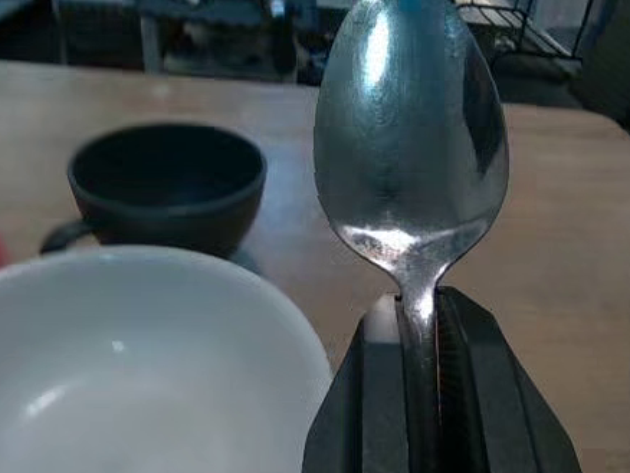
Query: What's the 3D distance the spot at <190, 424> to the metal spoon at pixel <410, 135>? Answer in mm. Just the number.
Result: 159
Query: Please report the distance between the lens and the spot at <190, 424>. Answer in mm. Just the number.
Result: 231
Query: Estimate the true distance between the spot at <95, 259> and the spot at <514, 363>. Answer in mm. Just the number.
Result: 196
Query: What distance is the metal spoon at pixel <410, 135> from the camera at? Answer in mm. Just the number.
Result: 121
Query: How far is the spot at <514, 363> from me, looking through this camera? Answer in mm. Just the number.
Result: 80
